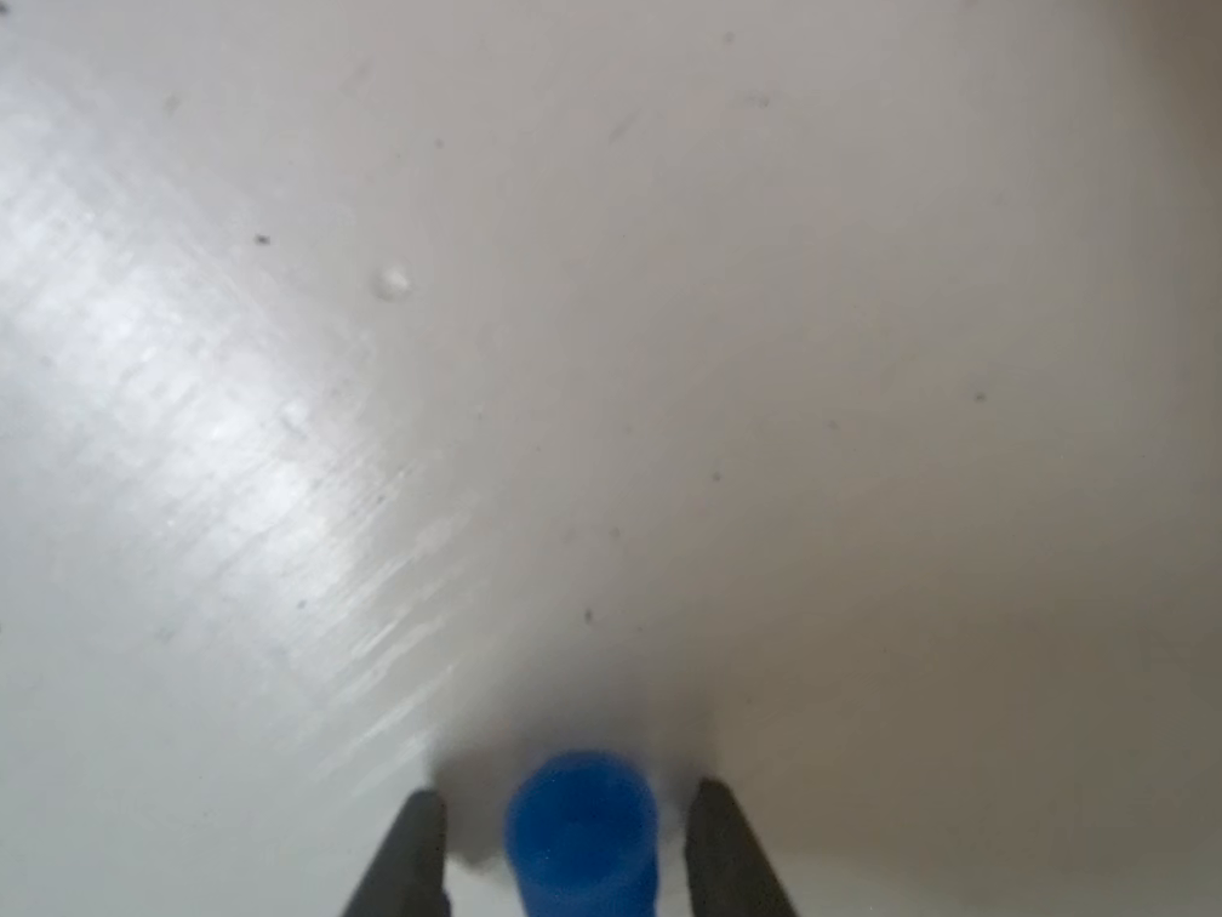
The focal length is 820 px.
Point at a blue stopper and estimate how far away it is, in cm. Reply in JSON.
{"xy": [583, 818], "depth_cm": 8.9}
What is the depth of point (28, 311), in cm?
7.9
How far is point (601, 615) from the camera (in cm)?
9.5
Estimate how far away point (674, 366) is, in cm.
8.5
